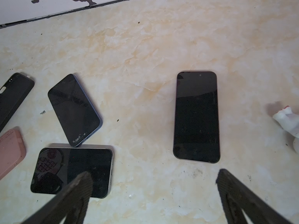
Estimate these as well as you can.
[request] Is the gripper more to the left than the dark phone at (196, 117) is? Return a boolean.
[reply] True
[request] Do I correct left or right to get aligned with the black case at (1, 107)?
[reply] Left.
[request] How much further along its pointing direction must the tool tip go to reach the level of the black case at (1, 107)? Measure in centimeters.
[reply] 21.4 cm.
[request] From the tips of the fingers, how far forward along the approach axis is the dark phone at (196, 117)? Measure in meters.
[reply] 0.122 m.
